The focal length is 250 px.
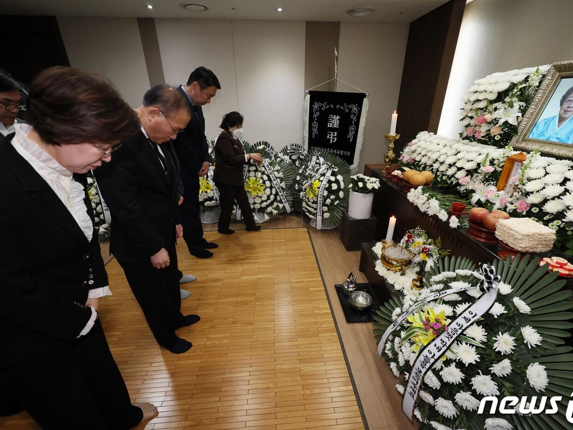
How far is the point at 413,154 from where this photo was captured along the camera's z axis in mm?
2944

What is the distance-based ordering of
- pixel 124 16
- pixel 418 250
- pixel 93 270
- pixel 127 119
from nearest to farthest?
pixel 127 119 → pixel 93 270 → pixel 418 250 → pixel 124 16

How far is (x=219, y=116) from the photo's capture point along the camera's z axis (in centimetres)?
495

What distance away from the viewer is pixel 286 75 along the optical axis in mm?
4732

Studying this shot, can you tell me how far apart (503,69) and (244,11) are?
12.3ft

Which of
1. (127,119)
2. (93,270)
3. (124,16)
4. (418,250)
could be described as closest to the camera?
(127,119)

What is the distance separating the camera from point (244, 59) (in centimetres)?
460

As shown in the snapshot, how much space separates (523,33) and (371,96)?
227 cm

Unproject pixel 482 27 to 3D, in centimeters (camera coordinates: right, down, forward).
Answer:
(279, -266, 358)

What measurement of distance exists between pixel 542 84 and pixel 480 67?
2.31m

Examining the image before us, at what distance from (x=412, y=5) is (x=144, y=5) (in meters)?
3.80

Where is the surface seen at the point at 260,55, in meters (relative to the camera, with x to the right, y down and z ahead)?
(-0.46, -2.85, 4.58)

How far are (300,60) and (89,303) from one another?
192 inches

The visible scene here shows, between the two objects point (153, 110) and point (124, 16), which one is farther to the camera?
point (124, 16)

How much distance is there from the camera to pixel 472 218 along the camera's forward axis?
65.7 inches

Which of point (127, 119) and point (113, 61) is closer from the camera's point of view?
point (127, 119)

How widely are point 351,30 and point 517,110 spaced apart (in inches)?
137

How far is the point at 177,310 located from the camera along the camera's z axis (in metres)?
2.04

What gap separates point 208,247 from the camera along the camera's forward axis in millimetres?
3187

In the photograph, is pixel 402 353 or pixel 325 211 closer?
pixel 402 353

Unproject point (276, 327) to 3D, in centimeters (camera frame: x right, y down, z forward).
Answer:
(-9, 94, 212)

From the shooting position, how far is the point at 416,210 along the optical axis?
235cm

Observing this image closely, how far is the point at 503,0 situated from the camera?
3215 mm
